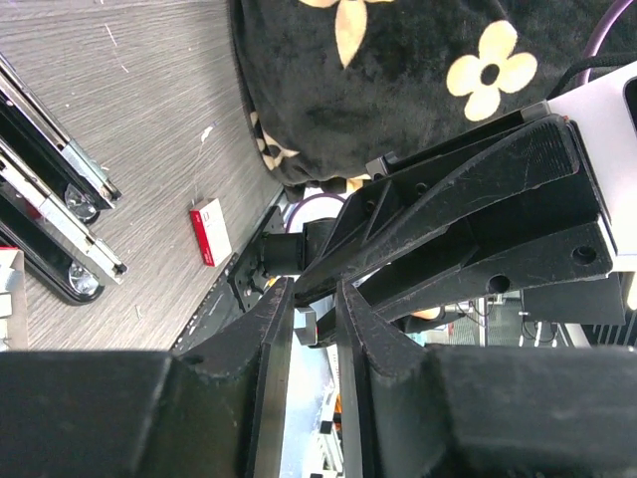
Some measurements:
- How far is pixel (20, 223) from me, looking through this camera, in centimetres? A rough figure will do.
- Roughly 23 cm
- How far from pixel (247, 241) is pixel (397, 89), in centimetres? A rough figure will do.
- Roughly 29 cm
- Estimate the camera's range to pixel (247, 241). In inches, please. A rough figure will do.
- Roughly 22 in
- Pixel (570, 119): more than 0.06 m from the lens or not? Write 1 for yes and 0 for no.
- 1
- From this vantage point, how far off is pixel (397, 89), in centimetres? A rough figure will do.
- Roughly 50 cm
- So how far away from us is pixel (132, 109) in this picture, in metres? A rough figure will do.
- Roughly 0.34 m
